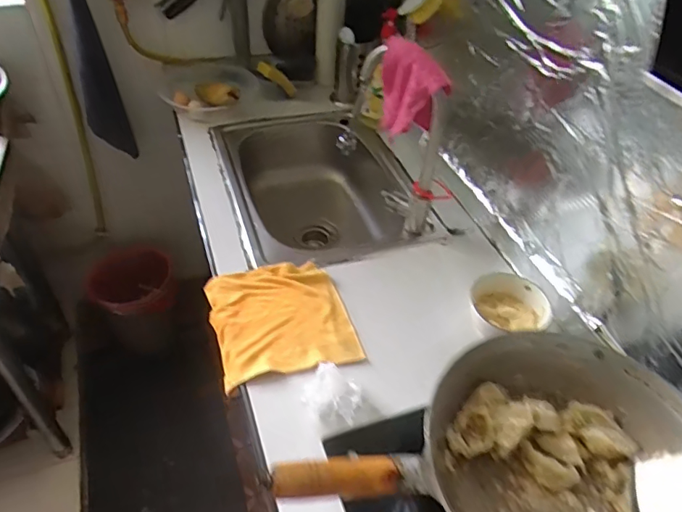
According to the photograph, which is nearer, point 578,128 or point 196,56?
point 578,128

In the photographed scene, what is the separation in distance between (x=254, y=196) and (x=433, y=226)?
49.1 cm

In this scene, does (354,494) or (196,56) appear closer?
(354,494)

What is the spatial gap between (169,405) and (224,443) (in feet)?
0.66

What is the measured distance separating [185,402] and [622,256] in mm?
1264

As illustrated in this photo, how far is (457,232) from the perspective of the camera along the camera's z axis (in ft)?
3.33

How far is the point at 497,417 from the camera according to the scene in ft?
2.02

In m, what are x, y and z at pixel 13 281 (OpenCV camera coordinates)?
(-0.628, 0.049, 0.990)

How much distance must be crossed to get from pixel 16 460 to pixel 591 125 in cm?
155.7

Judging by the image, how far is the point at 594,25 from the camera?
2.270 feet

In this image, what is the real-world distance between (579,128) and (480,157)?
0.24 metres

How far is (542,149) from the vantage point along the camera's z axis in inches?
32.90

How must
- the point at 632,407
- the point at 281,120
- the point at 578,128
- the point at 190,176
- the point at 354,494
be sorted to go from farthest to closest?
the point at 281,120
the point at 190,176
the point at 578,128
the point at 632,407
the point at 354,494

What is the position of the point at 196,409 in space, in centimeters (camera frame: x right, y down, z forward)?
(-43.0, 45.7, 154.0)

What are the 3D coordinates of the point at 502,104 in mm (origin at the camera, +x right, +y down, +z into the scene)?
(278, -260, 887)

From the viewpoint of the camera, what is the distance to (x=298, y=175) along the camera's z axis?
1309 millimetres

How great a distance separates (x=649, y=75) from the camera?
0.53m

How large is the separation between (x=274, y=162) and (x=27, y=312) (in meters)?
0.78

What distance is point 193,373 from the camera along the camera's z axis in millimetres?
1568

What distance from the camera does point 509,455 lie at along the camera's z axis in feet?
2.03

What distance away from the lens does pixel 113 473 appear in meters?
1.42

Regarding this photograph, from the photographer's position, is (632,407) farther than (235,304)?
No

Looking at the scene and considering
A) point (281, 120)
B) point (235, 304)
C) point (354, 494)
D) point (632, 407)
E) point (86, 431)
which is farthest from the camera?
point (86, 431)
